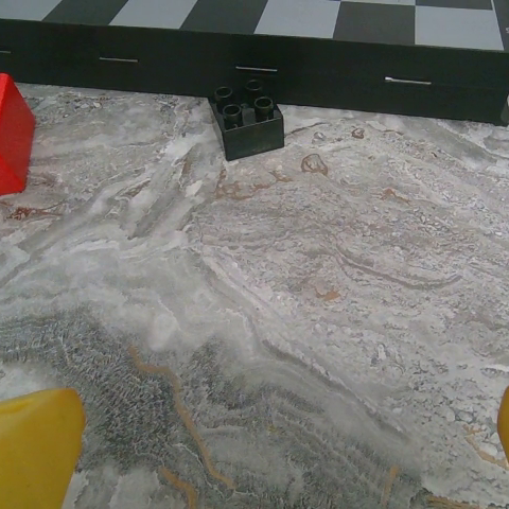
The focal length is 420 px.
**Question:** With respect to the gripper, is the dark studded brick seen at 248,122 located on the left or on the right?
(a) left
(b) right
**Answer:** a

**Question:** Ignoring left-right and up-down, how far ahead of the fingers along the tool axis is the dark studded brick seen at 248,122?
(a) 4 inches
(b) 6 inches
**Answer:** b

